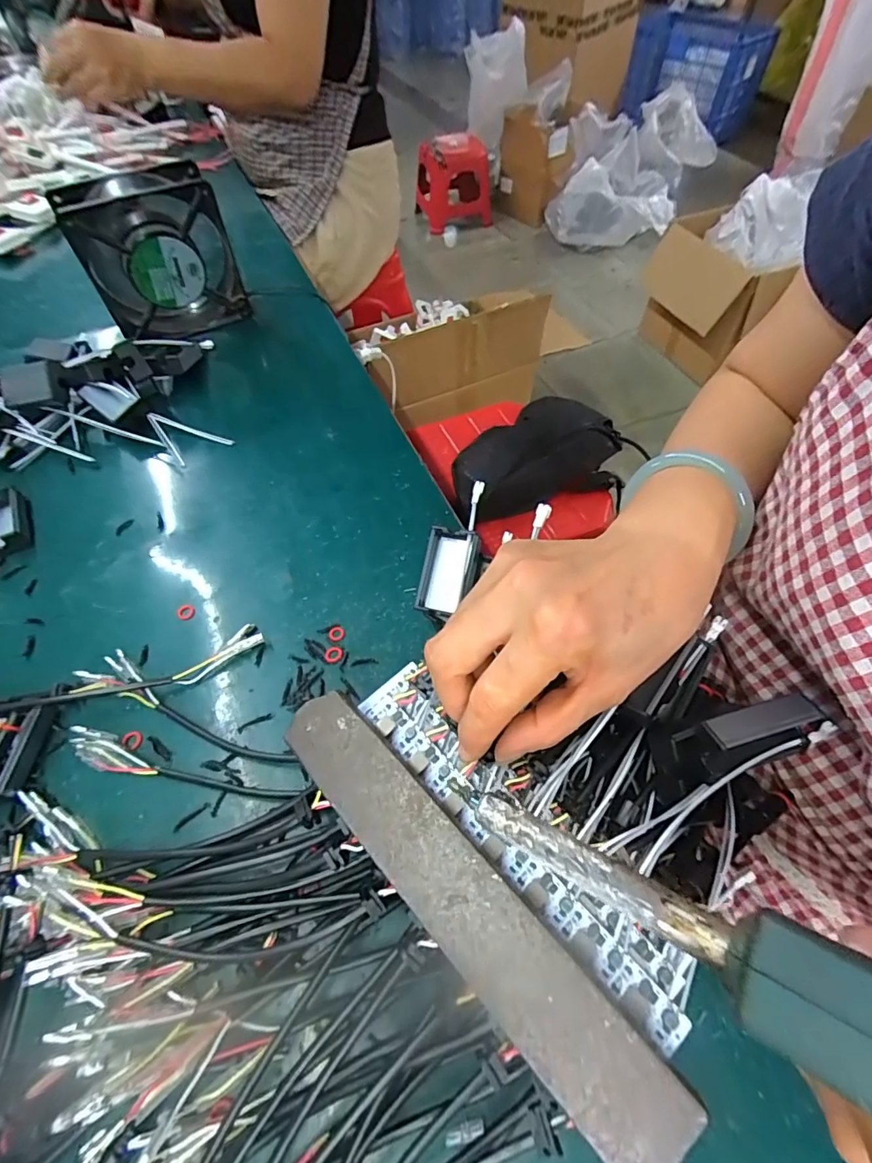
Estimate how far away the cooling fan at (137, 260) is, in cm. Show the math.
Edges: (123, 172), (179, 338)
Real span ≈ 15.8 cm
Span in pixels = √((179 - 123)² + (338 - 172)²) = 175 px
Focal length ≈ 490 px
Depth = focal length · real span / span in pixels = 490 · 15.8 / 175 = 44.2 cm
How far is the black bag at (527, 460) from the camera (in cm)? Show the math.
Edges: (453, 480), (619, 433)
Real span ≈ 23.6 cm
Span in pixels = √((619 - 453)² + (480 - 433)²) = 173 px
Depth = focal length · real span / span in pixels = 490 · 23.6 / 173 = 66.8 cm
